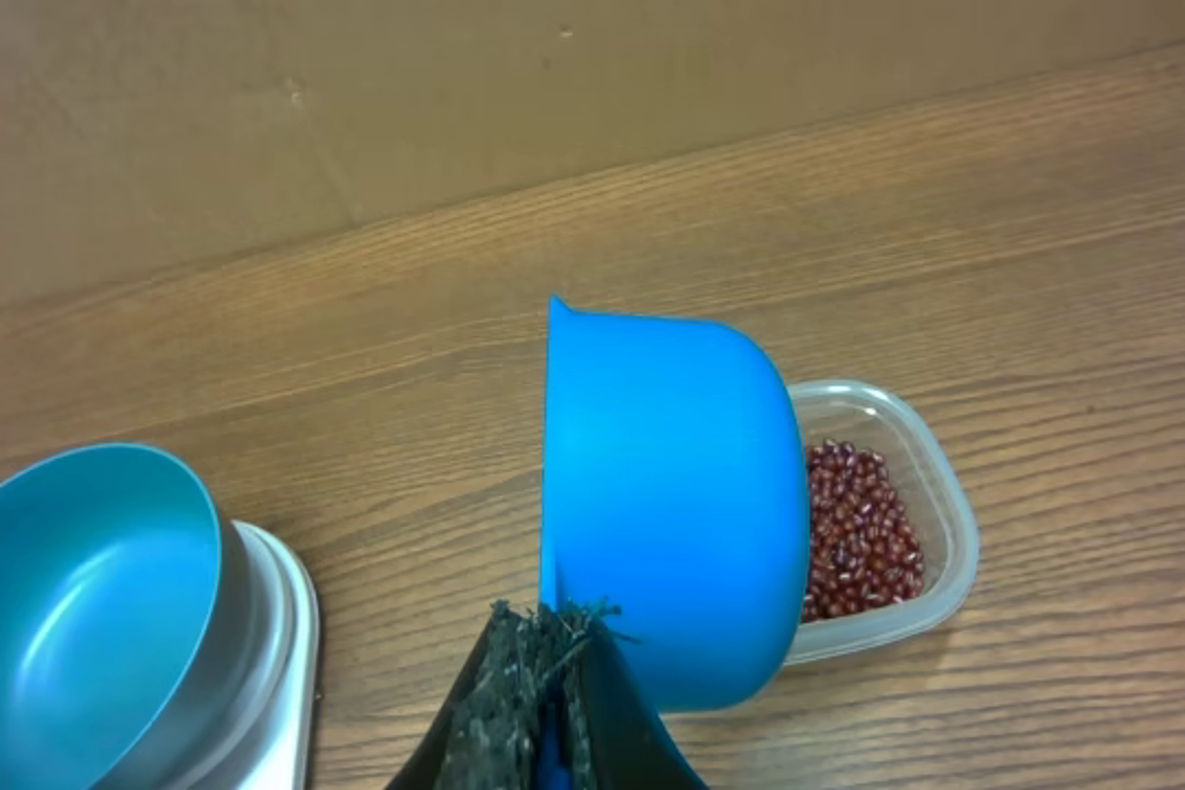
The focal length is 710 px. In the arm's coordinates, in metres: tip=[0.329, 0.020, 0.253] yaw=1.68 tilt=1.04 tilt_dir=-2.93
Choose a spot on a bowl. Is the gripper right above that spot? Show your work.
Bowl: pixel (848, 409)
Going straight down, the gripper lands: below the image
Gap right in the image ≈ 0.098 m
Gap up in the image ≈ 0.156 m
Image right, in the arm's axes = (cos(yaw), sin(yaw)) = (cos(1.68), sin(1.68)) = (-0.109, 0.994)
Image up, in the arm's axes = (-sin(yaw), cos(yaw)) = (-0.994, -0.109)
Move = gap right × image right + gap up × image up = 0.098 × (-0.109, 0.994) + 0.156 × (-0.994, -0.109) = (-0.166, 0.080) m
Target = tip + move = (0.329, 0.020) + (-0.166, 0.080) = (0.163, 0.100) m
Length of the move = √((-0.166)² + 0.080²) = 0.184 m
Lined up (within 0.02 m)? 0.184 ≥ 0.02, so no
